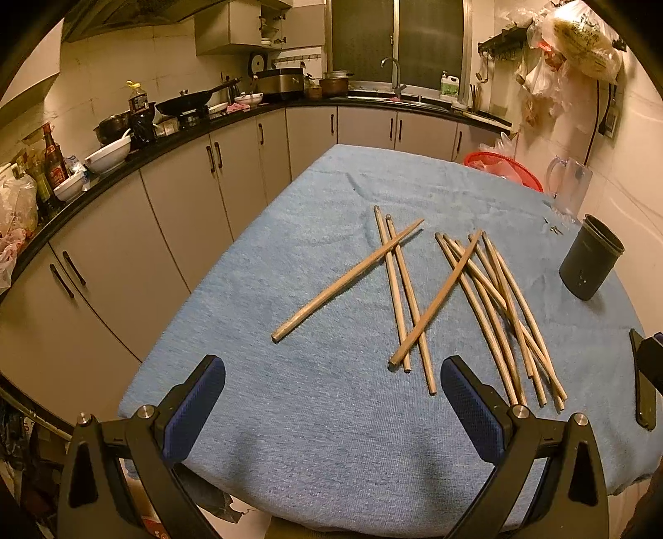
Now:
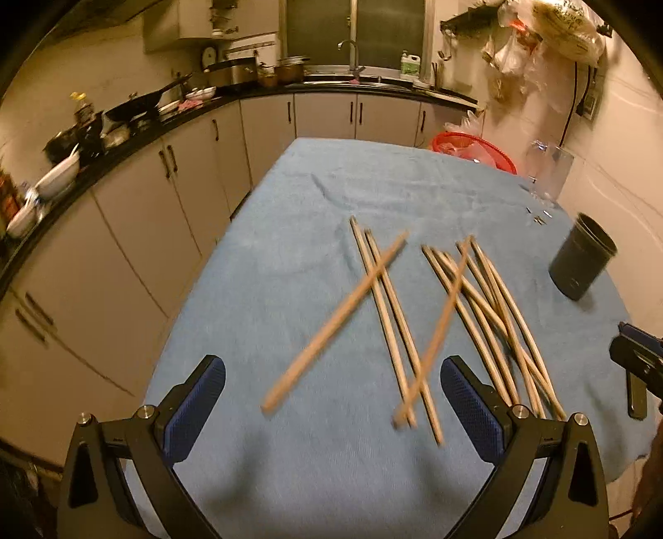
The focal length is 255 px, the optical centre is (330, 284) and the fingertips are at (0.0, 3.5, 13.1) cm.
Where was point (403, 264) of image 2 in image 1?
[416, 245]
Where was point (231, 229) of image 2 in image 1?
[268, 208]
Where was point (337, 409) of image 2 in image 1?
[339, 347]
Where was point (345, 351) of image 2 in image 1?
[355, 302]
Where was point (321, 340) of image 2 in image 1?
[335, 289]
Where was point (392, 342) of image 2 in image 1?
[397, 300]
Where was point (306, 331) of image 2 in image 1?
[322, 283]
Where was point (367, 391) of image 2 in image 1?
[369, 336]
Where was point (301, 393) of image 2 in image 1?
[309, 329]
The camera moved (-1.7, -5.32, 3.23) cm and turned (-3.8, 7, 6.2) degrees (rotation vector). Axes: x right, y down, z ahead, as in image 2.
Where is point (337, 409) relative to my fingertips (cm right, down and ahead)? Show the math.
Same point in image 1: (339, 347)
Lens distortion: too large to triangulate
Depth ≈ 16.6 cm
Right of the camera ≈ 0.4 cm
Down from the camera ≈ 8.9 cm
From the fingertips = (right, down, depth) - fingertips = (0.4, 8.9, 16.6) - (0.0, 3.5, 13.1) = (0.4, 5.4, 3.5) cm
Between the fingers? no
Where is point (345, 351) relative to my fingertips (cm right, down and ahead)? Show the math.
Same point in image 1: (355, 302)
Lens distortion: small
Corrected for the turn = (355, 302) rotated by (3.8, -7, -6.2) degrees = (325, 284)
Disparity in y = 284 - 351 = -67 px
Pixels from centre = 284 - 284 = 0 px
Depth = (focal length × move down - pixels from centre × move ahead) / disparity = (255 × (-5.32) - 0 × 3.23) / (-67) = (-1356.6 - 0) / (-67) = -1356.6 / (-67) = 20.2 cm
Right of the camera ≈ 1.2 cm
Down from the camera ≈ 5.5 cm
From the fingertips = (right, down, depth) - fingertips = (1.2, 5.5, 20.2) - (0.0, 3.5, 13.1) = (1.2, 2.0, 7.1) cm
Between the fingers? no
